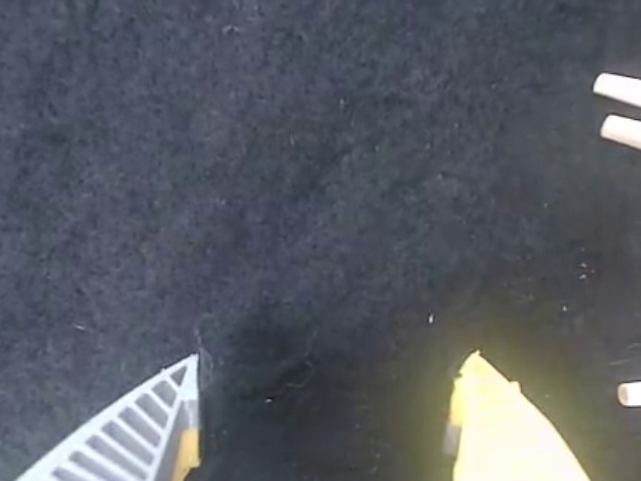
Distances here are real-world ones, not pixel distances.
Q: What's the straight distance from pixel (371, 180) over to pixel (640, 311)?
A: 5.9 centimetres.
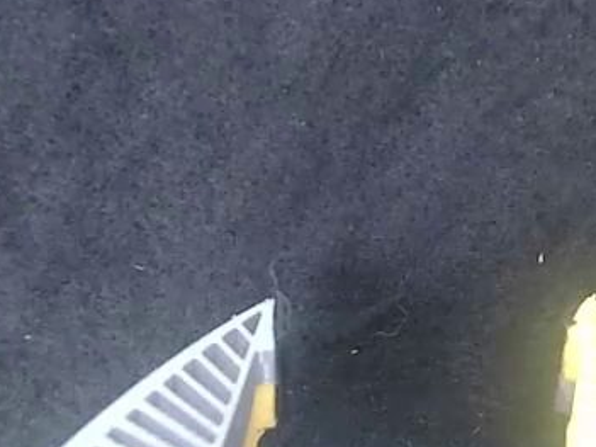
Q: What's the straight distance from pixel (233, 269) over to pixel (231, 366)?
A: 2.6 centimetres.
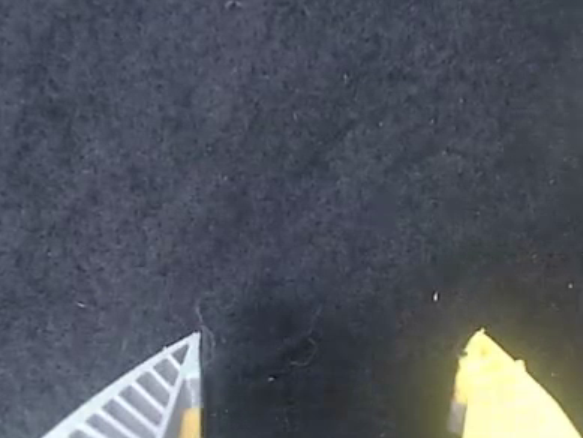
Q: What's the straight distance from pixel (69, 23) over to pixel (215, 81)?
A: 2.9 centimetres.
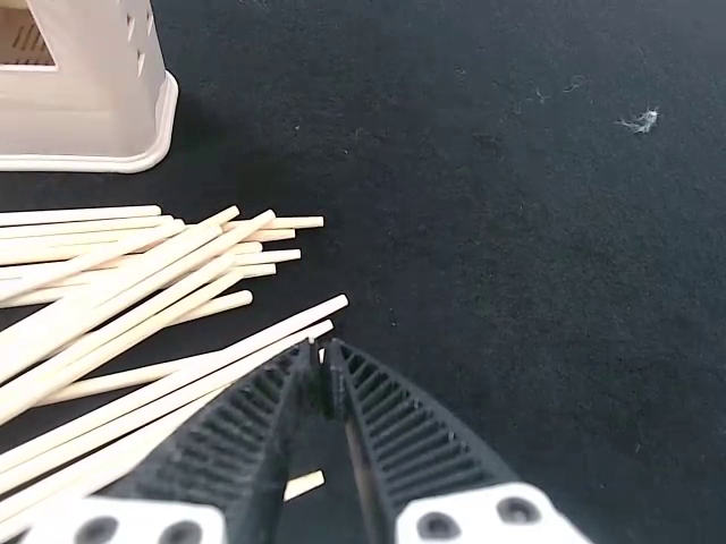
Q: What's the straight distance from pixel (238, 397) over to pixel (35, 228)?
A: 15.3 centimetres.
